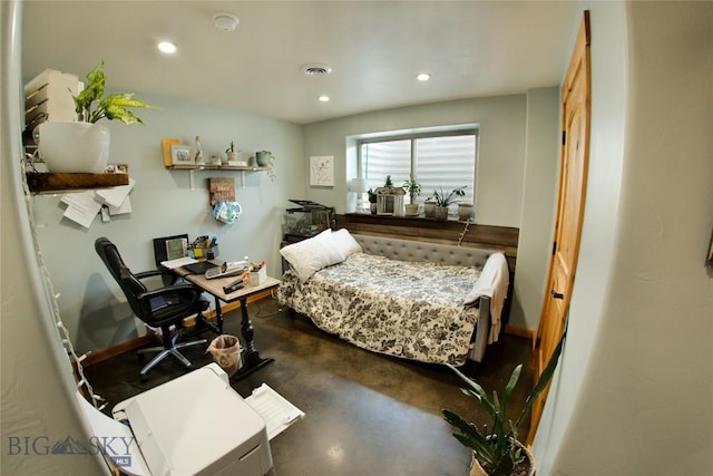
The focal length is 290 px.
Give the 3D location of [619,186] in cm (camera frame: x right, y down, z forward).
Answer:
(64, -12, 71)

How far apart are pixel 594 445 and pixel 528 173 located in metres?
2.49

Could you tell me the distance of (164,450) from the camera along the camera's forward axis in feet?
3.59

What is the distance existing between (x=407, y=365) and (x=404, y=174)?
2414 mm

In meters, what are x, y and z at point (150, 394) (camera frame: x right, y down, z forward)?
(-0.94, 0.71, 1.34)

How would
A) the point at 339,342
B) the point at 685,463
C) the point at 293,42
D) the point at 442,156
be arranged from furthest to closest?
the point at 442,156
the point at 339,342
the point at 293,42
the point at 685,463

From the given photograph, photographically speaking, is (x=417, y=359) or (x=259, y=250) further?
(x=259, y=250)

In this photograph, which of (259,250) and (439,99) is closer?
(439,99)

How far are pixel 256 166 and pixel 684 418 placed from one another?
12.5 feet

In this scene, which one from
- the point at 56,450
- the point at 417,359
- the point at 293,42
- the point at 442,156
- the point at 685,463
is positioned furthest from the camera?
the point at 442,156

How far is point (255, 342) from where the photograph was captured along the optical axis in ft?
9.70

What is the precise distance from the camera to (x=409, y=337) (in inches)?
99.8

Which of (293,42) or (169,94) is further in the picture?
(169,94)

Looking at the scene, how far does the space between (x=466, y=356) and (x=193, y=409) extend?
6.23ft

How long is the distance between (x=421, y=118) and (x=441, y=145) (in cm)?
43

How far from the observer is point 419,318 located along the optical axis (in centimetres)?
249

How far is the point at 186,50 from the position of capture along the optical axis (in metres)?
1.86

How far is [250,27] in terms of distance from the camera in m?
1.61

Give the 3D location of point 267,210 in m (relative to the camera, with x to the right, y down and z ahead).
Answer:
(-1.23, -0.39, 4.07)

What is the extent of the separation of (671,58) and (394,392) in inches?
89.6

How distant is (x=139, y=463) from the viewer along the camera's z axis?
80 cm

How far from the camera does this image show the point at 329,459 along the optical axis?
1697 millimetres

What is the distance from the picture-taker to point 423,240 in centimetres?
364
